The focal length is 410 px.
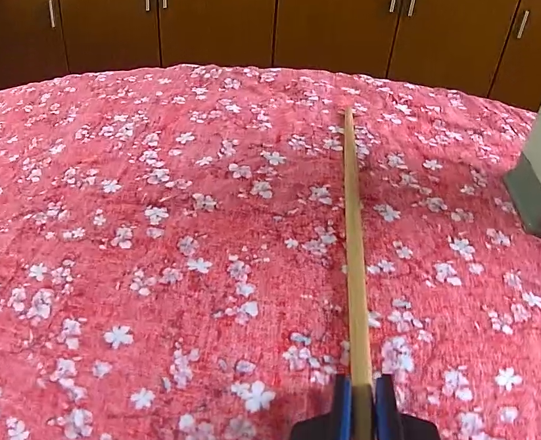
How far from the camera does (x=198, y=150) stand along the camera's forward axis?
228mm

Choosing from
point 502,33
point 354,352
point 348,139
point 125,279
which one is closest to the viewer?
point 354,352

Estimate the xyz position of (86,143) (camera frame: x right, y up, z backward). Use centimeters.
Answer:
(-12.1, 5.3, -24.2)

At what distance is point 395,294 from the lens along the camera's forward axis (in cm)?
15.2

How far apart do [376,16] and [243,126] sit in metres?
1.127

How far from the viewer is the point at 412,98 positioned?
0.937 ft

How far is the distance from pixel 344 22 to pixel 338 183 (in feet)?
3.810

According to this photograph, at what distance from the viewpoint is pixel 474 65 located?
3.938 ft

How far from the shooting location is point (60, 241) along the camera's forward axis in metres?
0.179

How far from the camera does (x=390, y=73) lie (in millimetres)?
1280

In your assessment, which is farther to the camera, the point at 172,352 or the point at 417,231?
the point at 417,231

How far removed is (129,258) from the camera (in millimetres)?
170

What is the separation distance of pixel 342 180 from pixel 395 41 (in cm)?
119.3

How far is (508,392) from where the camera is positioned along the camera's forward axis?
0.118 meters

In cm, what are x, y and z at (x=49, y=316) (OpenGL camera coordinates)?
(-9.4, -3.4, -14.8)

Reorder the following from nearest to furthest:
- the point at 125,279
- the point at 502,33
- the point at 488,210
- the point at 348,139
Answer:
the point at 125,279 → the point at 488,210 → the point at 348,139 → the point at 502,33

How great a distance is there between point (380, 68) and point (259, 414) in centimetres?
133.7

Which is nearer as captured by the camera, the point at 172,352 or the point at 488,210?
the point at 172,352

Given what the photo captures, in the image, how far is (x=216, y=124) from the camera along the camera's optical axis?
24.8cm

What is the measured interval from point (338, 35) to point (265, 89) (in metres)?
1.071

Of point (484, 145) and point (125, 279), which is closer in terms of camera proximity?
point (125, 279)

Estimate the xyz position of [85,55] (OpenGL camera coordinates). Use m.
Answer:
(-0.696, 0.610, -1.279)

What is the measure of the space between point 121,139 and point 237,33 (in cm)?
113.4
